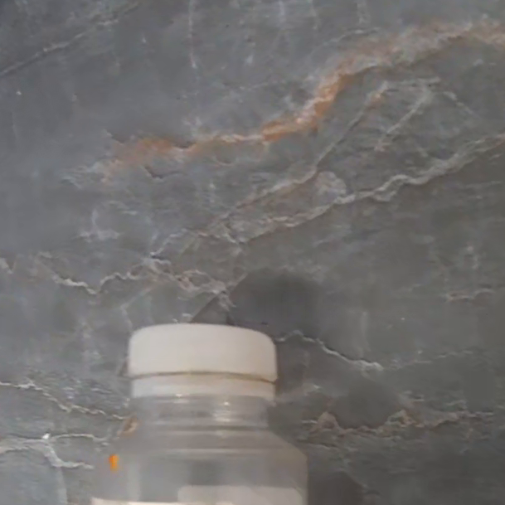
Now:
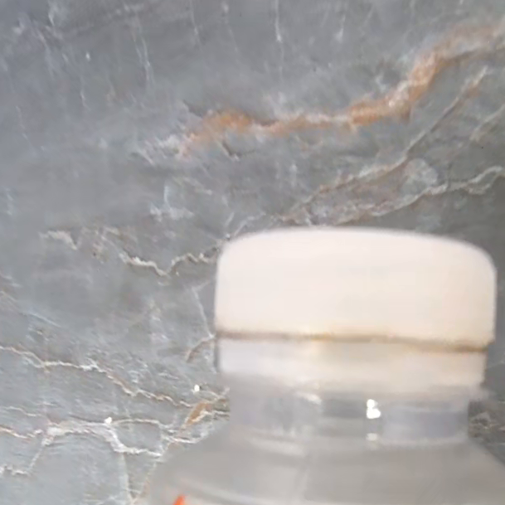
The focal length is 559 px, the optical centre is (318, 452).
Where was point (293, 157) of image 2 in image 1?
[210, 175]
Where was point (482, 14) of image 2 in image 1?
[380, 32]
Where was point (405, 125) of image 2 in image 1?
[314, 140]
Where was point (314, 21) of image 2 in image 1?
[225, 48]
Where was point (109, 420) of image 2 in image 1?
[46, 436]
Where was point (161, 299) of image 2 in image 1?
[92, 317]
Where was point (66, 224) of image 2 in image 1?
[3, 250]
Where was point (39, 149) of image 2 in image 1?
out of view
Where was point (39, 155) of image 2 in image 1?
out of view
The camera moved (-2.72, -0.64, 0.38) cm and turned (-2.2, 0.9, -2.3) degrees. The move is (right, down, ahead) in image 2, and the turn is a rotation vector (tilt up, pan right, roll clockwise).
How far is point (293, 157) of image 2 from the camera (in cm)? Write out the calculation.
In image 1: (210, 175)
Lens distortion: small, but non-square pixels can throw off triangulation
Estimated depth: about 17.9 cm
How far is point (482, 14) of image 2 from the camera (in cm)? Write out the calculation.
In image 1: (380, 32)
Lens distortion: small, but non-square pixels can throw off triangulation
Estimated depth: about 16.7 cm
